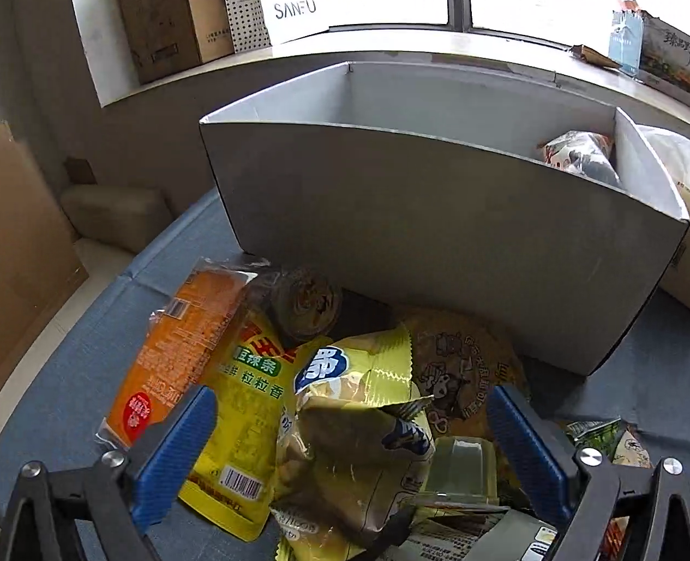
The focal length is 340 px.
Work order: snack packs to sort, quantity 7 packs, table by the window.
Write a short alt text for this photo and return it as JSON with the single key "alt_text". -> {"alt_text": "Assorted packaged goods on a cloth-covered table in front of a large open box, seen from a robot's grippers."}
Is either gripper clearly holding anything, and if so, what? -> No, neither gripper is clearly holding anything.
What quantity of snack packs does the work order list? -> 7 packs
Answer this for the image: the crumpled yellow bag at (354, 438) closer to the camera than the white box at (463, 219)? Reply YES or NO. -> YES
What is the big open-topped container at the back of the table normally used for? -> It is normally used for holding or storing things.
